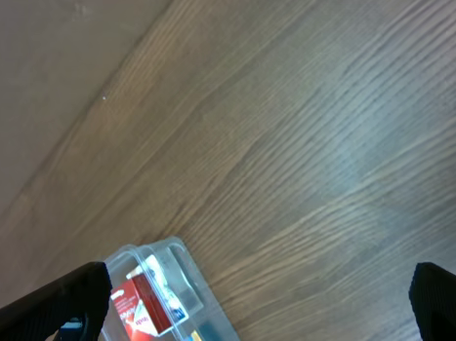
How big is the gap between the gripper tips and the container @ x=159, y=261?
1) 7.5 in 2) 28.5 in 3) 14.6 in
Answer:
3)
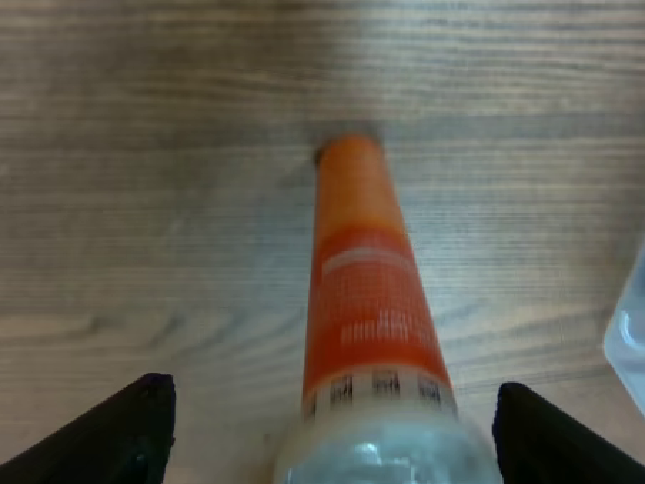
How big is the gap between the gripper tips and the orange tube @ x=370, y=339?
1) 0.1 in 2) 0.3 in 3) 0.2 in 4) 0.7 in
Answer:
4)
